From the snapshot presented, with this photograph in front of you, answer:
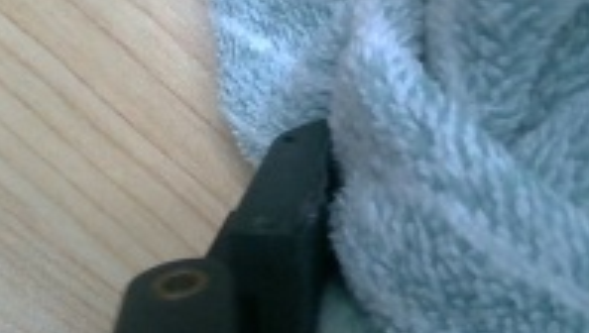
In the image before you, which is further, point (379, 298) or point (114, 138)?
point (114, 138)

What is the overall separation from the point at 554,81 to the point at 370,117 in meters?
0.021

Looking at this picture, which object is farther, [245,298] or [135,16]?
[135,16]

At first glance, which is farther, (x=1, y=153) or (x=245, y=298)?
(x=1, y=153)

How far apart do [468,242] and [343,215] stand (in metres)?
0.018

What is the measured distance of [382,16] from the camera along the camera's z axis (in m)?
0.079

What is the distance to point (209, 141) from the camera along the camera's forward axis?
13.4 cm

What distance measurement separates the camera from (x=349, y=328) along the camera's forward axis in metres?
0.079

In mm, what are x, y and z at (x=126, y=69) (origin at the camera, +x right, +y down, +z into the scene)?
(-33, -20, 139)

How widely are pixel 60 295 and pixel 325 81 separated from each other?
2.66 inches

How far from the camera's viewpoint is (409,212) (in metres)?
0.071

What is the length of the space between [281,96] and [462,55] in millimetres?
46

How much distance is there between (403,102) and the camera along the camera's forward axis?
0.072m

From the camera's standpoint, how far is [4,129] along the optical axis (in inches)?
5.45

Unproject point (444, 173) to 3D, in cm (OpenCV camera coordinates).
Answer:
(1.6, 0.1, 6.9)

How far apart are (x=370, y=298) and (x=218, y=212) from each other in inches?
2.37

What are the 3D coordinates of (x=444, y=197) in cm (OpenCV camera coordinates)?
(1.6, 0.3, 6.9)

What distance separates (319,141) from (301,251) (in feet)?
0.078

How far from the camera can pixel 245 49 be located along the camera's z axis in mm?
116

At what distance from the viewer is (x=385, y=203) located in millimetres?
74

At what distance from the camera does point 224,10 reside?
12.1 cm
